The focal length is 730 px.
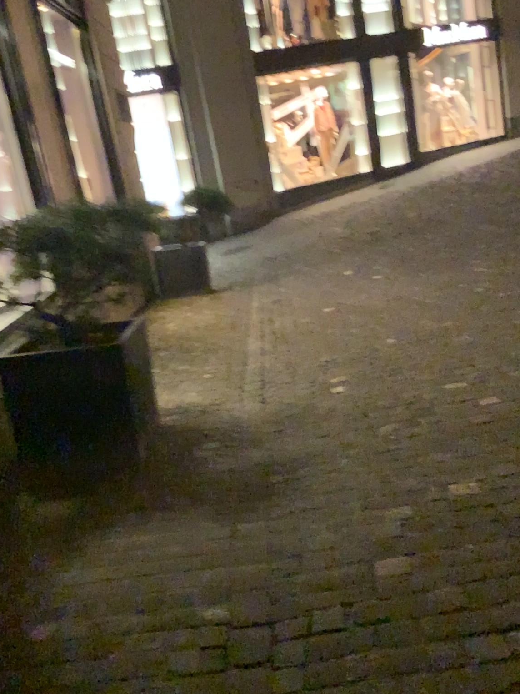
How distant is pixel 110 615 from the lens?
2.24 meters

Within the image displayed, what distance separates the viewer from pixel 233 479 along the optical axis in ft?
10.3

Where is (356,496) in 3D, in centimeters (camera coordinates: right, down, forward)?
(36, 56, 274)

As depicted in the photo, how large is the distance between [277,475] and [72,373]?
1073mm

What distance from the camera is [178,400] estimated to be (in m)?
4.37

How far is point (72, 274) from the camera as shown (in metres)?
3.32

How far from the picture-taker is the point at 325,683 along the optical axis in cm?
179

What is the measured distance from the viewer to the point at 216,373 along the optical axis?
4825 mm

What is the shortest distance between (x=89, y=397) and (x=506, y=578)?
2.04 metres

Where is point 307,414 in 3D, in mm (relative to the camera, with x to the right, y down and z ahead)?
(248, 348, 3755)

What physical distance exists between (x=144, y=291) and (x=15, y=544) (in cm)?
127

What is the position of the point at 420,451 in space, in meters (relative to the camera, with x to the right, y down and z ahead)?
(0.65, 0.43, 2.97)

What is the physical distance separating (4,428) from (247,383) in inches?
60.8

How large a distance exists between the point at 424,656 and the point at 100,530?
4.74 ft

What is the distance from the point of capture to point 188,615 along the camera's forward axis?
2189 millimetres

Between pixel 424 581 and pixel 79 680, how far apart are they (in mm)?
994

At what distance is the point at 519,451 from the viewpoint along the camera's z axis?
9.04 feet

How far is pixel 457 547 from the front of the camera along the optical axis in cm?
223
